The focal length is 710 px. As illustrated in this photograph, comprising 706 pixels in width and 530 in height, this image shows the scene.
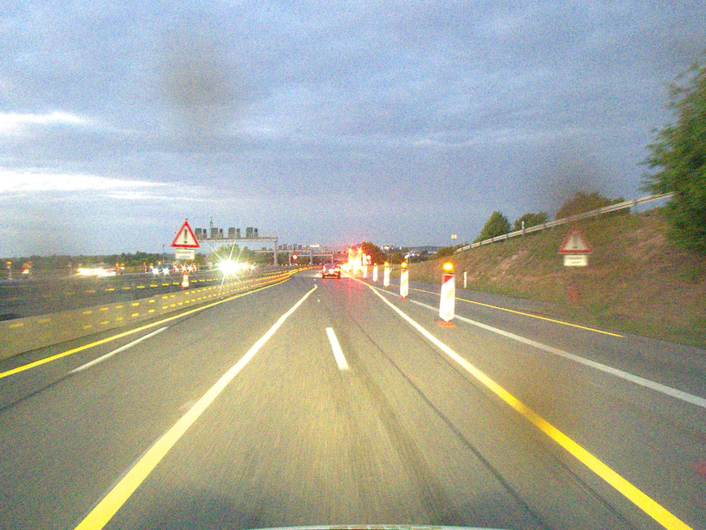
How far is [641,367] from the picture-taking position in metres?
10.7

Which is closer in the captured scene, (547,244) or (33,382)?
(33,382)

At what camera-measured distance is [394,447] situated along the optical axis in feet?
19.4

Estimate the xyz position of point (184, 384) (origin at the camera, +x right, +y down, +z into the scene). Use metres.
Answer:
(-2.09, 1.41, 8.80)

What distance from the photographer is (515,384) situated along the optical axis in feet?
30.1

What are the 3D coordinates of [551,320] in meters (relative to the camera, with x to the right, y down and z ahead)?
(5.40, 1.43, 19.41)

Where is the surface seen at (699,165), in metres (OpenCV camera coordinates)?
(10.78, -2.94, 22.22)

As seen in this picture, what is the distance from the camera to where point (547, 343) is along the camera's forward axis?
13845mm

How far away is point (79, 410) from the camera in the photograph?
7.25m

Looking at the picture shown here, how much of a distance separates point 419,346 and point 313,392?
5.06 metres

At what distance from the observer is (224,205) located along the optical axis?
1080 inches

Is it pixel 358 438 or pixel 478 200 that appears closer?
pixel 358 438

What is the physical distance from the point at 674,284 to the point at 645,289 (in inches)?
59.4

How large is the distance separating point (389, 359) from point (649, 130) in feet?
62.3

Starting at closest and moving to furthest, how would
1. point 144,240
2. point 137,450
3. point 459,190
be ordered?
point 137,450, point 459,190, point 144,240

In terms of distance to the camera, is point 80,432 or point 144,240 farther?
point 144,240

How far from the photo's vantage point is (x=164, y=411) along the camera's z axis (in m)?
7.16

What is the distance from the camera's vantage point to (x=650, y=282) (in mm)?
25261

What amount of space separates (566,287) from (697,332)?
17.8 meters

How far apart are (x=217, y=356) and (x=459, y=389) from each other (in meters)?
4.41

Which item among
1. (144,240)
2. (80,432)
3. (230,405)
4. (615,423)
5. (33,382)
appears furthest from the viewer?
(144,240)

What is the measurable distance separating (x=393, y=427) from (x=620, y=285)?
24417 millimetres

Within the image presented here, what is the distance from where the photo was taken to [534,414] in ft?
24.0
